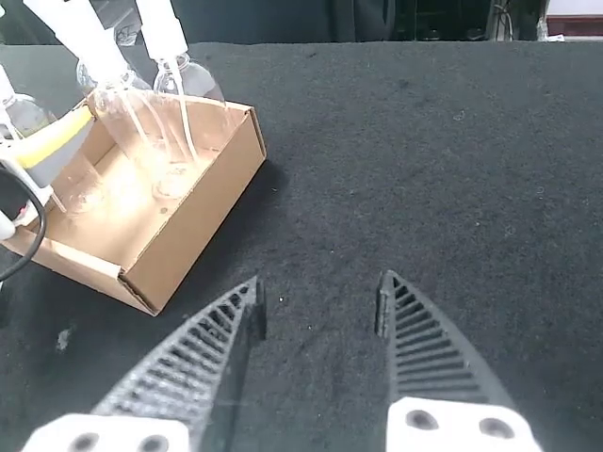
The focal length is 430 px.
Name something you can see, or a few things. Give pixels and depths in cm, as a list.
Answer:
- box (189, 236): 26.8 cm

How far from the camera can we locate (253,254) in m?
0.274

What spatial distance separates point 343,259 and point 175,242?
10.2cm

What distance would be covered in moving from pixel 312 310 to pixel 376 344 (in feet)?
0.132

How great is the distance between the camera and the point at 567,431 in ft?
0.626

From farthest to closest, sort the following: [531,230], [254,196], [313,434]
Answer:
[254,196] → [531,230] → [313,434]

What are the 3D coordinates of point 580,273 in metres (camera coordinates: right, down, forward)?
(0.155, 0.028, 0.233)

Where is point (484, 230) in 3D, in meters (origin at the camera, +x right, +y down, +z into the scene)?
(0.114, 0.005, 0.258)

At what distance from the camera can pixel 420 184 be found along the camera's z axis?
28.7 cm

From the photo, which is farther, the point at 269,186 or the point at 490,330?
the point at 269,186

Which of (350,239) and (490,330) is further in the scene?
(350,239)

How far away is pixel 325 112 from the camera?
0.346m

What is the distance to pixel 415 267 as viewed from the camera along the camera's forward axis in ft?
0.821

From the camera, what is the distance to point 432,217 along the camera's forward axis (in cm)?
27.0

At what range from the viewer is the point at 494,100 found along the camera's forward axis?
0.322 m

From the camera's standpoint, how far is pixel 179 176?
0.330 metres

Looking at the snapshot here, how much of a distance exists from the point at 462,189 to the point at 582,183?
0.235 feet

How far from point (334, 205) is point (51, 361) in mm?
198
